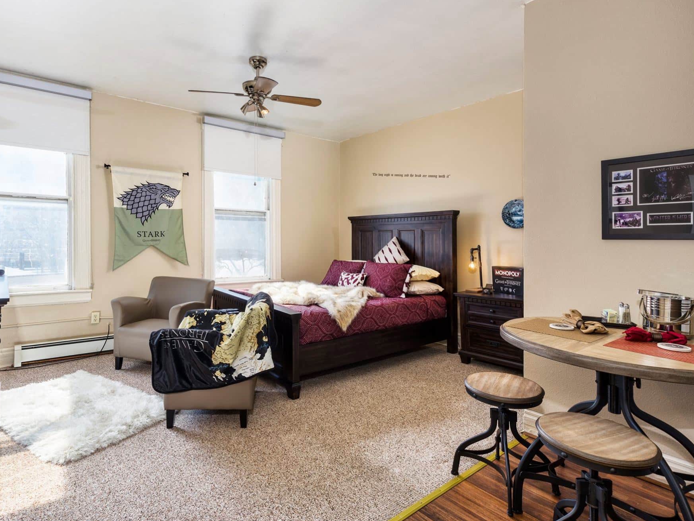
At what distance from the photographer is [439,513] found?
177 cm

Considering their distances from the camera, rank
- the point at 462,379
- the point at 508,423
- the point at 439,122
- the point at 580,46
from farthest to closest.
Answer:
the point at 439,122, the point at 462,379, the point at 580,46, the point at 508,423

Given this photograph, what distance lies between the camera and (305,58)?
10.8ft

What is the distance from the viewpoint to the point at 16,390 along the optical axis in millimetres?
2927

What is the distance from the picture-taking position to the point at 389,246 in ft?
16.1

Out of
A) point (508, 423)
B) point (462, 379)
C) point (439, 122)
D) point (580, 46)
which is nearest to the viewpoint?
point (508, 423)

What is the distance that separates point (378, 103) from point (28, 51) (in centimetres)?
329

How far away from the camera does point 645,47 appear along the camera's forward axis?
215cm

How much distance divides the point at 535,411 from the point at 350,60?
10.0 feet

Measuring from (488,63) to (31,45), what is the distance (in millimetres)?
3800

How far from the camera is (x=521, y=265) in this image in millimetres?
4176

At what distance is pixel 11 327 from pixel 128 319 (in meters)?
1.11

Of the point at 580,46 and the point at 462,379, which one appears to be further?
the point at 462,379

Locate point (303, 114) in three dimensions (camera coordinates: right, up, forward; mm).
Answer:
(-544, 1802, 4784)

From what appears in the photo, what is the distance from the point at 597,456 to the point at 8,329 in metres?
4.58

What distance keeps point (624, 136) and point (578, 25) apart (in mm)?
744

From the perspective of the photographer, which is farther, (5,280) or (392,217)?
(392,217)

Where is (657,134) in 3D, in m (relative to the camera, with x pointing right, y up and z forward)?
(1.61, 0.66, 2.13)

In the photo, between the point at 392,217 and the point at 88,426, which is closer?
the point at 88,426

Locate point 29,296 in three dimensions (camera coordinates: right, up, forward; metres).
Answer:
(-3.07, -0.35, 3.59)

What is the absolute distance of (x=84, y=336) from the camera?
155 inches

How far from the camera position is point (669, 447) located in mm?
2104

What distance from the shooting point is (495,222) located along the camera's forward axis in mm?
4347
